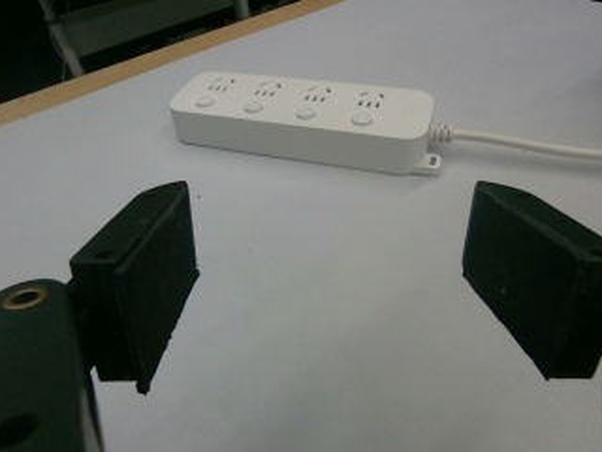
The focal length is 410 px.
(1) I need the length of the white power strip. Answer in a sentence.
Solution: The longest side of the white power strip is approximately 194 mm.
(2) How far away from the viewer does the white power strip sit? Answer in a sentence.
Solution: The range from the camera to the white power strip is 286 mm.
